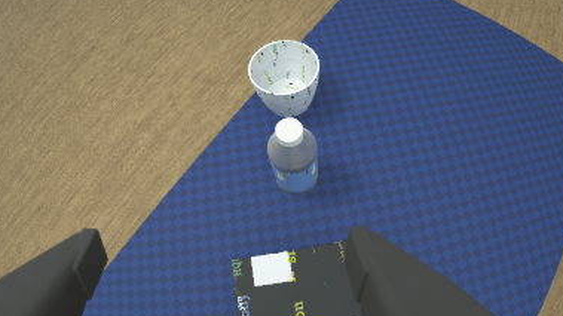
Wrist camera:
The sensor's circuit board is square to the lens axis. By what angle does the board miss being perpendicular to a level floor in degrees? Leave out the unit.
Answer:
64
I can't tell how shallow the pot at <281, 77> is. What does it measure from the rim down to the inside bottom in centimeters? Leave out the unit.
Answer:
7.6
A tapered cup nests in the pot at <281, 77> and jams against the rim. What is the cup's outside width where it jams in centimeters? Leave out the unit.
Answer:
9.7
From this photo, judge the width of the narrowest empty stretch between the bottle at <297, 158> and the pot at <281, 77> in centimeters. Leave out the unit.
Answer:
5.6
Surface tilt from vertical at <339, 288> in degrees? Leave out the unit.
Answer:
90
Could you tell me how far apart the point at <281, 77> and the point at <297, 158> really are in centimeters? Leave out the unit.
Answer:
21.8
